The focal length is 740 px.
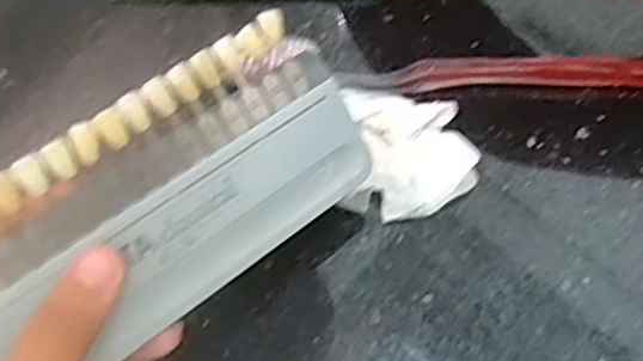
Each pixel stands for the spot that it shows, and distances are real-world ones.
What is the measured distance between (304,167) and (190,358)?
0.080 metres

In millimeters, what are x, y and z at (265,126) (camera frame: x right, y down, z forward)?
(-18, -18, 243)

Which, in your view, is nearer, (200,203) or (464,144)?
(200,203)

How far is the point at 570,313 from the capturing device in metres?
0.268

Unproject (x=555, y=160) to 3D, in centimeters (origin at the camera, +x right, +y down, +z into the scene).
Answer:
(9.3, -0.8, 29.1)

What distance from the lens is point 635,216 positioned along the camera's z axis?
0.279 m

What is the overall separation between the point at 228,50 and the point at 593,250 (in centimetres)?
15.4

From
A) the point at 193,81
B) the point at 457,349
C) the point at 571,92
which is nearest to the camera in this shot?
the point at 193,81

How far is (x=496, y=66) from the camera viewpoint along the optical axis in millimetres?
297

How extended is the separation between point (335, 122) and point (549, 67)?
103mm

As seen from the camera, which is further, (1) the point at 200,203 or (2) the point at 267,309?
(2) the point at 267,309

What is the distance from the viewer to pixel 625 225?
10.95 inches

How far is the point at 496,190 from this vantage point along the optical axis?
28.5 cm

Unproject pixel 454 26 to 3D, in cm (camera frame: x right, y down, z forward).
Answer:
(7.5, -8.6, 41.2)

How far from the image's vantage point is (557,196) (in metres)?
0.285

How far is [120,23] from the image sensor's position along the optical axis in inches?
12.50

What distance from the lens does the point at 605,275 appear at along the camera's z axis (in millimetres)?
273

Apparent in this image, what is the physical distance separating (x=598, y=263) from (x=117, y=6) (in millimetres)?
222

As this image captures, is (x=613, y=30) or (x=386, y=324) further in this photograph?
(x=613, y=30)

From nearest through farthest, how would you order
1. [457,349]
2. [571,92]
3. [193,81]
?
[193,81], [457,349], [571,92]

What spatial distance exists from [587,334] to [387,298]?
0.241 feet

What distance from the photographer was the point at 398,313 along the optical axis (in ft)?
0.882
